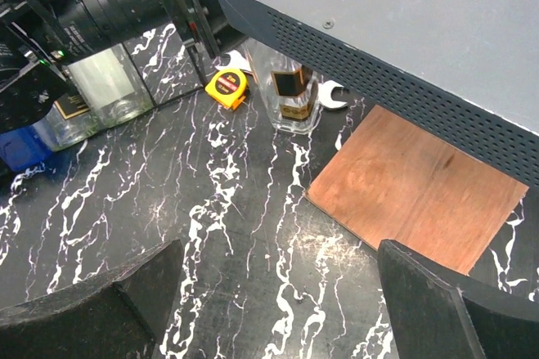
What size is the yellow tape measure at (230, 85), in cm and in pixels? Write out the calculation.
Physical size ≈ 5.8 cm
Edges: (219, 101), (241, 71)
Apparent size = √((241 - 219)² + (101 - 71)²) = 37 px
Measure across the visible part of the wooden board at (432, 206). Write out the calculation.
Physical size ≈ 21.8 cm
Edges: (336, 154), (491, 239)
Apparent size = √((491 - 336)² + (239 - 154)²) = 177 px
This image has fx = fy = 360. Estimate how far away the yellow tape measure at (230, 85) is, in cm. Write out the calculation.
Depth = focal length × physical size / apparent size = 360 × 5.8 / 37 = 56.4 cm
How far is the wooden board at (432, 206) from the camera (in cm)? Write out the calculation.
Depth = focal length × physical size / apparent size = 360 × 21.8 / 177 = 44.3 cm
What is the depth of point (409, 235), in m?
0.442
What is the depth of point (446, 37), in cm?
17.4
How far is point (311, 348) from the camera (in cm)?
43.6
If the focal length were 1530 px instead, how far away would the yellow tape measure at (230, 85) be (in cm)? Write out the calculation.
Depth = focal length × physical size / apparent size = 1530 × 5.8 / 37 = 239.8 cm
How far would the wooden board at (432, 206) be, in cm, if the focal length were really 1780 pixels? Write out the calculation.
Depth = focal length × physical size / apparent size = 1780 × 21.8 / 177 = 219.2 cm
